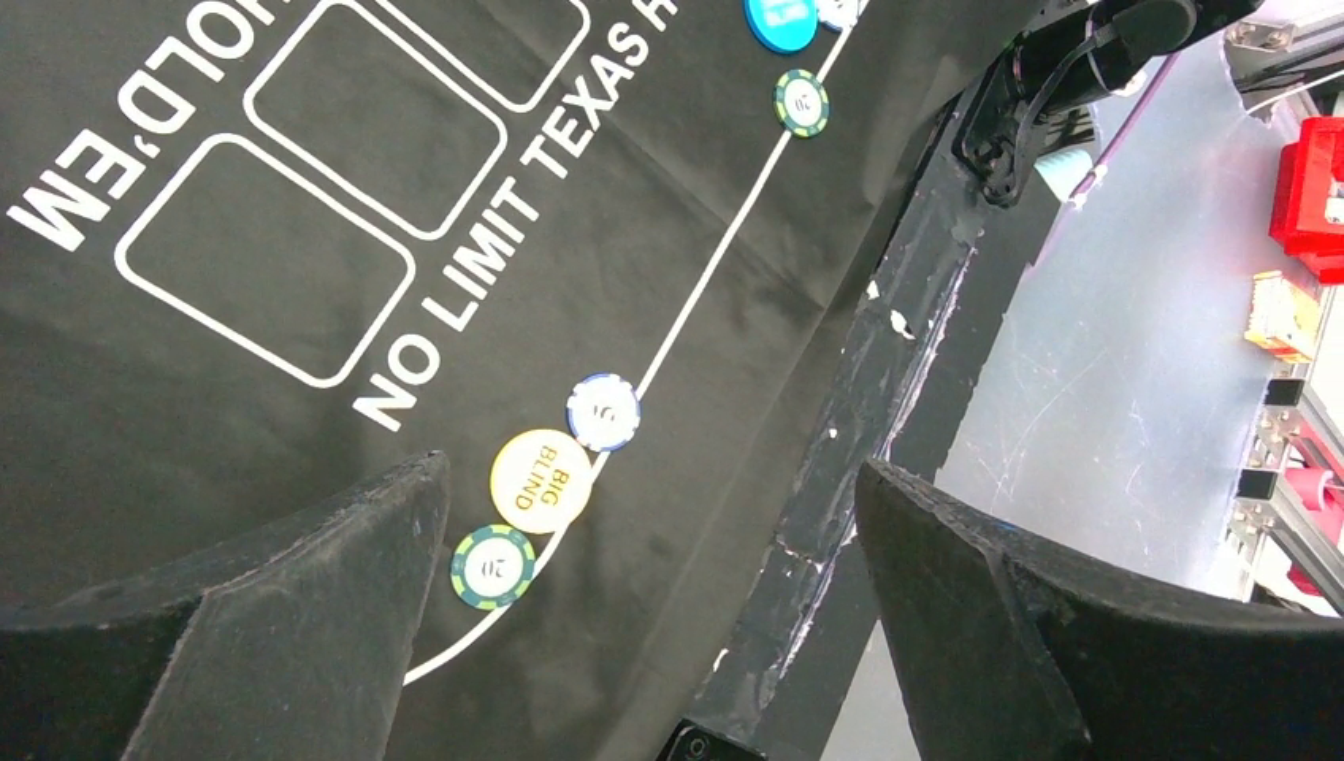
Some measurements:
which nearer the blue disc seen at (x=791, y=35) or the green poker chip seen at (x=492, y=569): The green poker chip.
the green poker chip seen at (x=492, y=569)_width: 1.6 in.
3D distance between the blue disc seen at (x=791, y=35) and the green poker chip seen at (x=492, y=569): 13.5 in.
